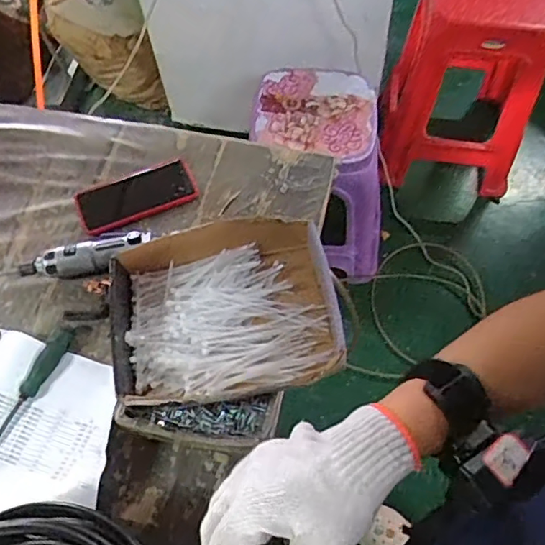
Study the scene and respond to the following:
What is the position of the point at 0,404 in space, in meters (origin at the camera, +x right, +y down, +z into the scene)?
(-0.329, 0.160, 0.682)

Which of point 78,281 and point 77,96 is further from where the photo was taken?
point 77,96

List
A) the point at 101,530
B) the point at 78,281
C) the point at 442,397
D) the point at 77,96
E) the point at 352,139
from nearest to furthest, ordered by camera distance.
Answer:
the point at 442,397 → the point at 101,530 → the point at 78,281 → the point at 352,139 → the point at 77,96

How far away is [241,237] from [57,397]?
0.975ft

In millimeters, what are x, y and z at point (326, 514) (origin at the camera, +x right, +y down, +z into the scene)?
(31, 139, 323)

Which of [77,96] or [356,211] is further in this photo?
[77,96]

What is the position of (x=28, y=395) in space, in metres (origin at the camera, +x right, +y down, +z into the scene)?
(-0.293, 0.147, 0.677)

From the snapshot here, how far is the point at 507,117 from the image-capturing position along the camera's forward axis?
1688 millimetres

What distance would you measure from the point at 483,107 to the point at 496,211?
0.402 metres

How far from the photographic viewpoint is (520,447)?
1.232ft

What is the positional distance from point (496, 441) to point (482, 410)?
0.068 feet

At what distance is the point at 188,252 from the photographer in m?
0.691

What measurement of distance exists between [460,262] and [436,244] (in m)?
0.092

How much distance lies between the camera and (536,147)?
204.7 cm

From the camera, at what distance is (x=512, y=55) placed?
5.162 ft

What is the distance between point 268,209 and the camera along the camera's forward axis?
0.824 metres

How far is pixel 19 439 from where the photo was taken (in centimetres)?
66.8

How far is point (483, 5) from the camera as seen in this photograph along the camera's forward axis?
58.42 inches

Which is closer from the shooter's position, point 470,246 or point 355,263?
point 355,263

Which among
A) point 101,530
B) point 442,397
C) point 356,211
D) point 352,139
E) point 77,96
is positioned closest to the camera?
point 442,397

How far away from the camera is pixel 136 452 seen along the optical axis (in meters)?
0.657

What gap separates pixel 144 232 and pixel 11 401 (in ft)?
0.880

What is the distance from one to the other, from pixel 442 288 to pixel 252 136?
760 mm
